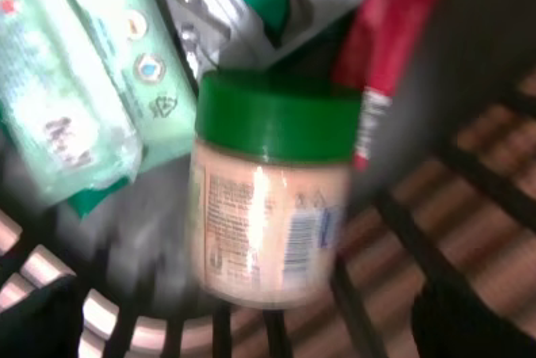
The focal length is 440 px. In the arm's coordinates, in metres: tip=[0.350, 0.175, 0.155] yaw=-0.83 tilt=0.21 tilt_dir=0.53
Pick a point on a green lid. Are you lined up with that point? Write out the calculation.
Green lid: at (282, 118)
Spot straight below the gripper: (233, 193)
Gap right in the image ≈ 0.016 m
Gap up in the image ≈ 0.028 m
Image right, in the arm's axes = (cos(yaw), sin(yaw)) = (cos(-0.83), sin(-0.83)) = (0.675, -0.738)
Image up, in the arm's axes = (-sin(yaw), cos(yaw)) = (0.738, 0.675)
Move = gap right * image right + gap up * image up = 0.016 * (0.675, -0.738) + 0.028 * (0.738, 0.675) = (0.031, 0.007) m
Target = tip + move = (0.350, 0.175) + (0.031, 0.007) = (0.381, 0.182) m
Length of the move = sqrt(0.031^2 + 0.007^2) = 0.032 m
Lined up (within 0.02 m)? 0.032 >= 0.02, so no
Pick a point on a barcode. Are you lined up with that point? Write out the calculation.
Barcode: at (305, 219)
Spot straight below the gripper: (233, 193)
Gap right in the image ≈ 0.026 m
Gap up in the image ≈ -0.010 m
Image right, in the arm's axes = (cos(yaw), sin(yaw)) = (cos(-0.83), sin(-0.83)) = (0.675, -0.738)
Image up, in the arm's axes = (-sin(yaw), cos(yaw)) = (0.738, 0.675)
Move = gap right * image right + gap up * image up = 0.026 * (0.675, -0.738) + (-0.010) * (0.738, 0.675) = (0.010, -0.026) m
Target = tip + move = (0.350, 0.175) + (0.010, -0.026) = (0.360, 0.149) m
Length of the move = sqrt(0.010^2 + (-0.026)^2) = 0.028 m
Lined up (within 0.02 m)? 0.028 >= 0.02, so no
